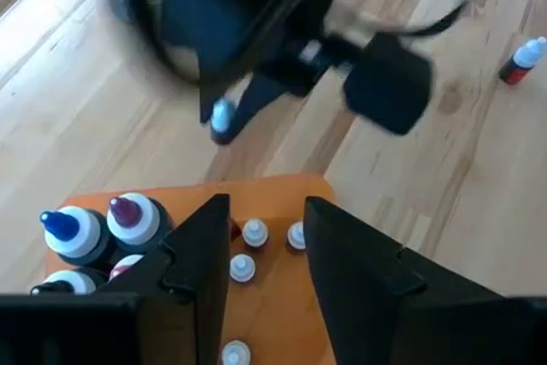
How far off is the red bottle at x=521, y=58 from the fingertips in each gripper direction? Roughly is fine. right 23 centimetres, up 1 centimetre and forward 25 centimetres
